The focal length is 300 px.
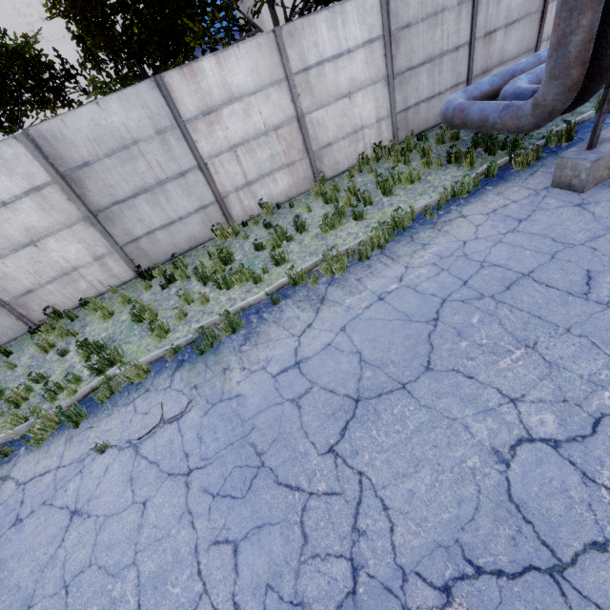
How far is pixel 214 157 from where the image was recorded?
775cm

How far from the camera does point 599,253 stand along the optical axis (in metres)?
4.43

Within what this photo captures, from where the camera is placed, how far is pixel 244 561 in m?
3.02

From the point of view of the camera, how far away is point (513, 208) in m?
5.77

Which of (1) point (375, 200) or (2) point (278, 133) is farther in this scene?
(2) point (278, 133)

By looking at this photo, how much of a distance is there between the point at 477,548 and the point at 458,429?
1.03 m

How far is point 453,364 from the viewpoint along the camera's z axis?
386 cm

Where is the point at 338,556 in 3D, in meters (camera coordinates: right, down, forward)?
(0.31, 2.33, 2.83)

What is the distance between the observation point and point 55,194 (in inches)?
262

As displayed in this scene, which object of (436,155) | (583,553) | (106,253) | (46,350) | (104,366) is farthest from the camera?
(436,155)

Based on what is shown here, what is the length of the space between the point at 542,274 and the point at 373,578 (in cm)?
443

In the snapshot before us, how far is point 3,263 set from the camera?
6.92 m

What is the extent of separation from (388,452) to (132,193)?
7.80 metres

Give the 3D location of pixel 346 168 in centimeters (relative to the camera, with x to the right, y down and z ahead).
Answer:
(128, -423, 943)

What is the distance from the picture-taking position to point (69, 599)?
3.23 meters

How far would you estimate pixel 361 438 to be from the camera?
3.54 metres

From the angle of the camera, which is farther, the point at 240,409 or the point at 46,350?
the point at 46,350

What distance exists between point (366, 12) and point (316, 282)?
7.14m

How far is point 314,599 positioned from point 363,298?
3.80m

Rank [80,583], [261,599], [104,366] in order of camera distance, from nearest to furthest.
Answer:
[261,599] → [80,583] → [104,366]

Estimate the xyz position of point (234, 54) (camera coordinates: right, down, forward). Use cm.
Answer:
(-158, -563, 687)

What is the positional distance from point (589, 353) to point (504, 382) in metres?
1.00

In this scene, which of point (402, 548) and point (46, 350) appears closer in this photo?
point (402, 548)
